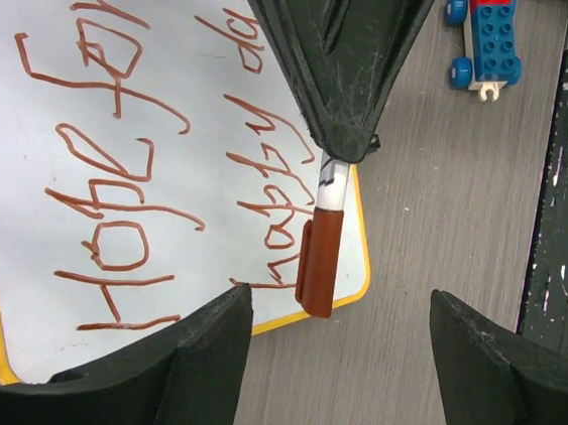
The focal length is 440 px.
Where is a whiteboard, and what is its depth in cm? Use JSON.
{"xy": [140, 171], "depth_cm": 25.0}
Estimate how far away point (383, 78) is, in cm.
13.7
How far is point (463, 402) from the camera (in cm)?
10.6
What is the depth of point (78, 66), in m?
0.229
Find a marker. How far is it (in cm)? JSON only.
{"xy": [321, 231], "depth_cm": 15.4}
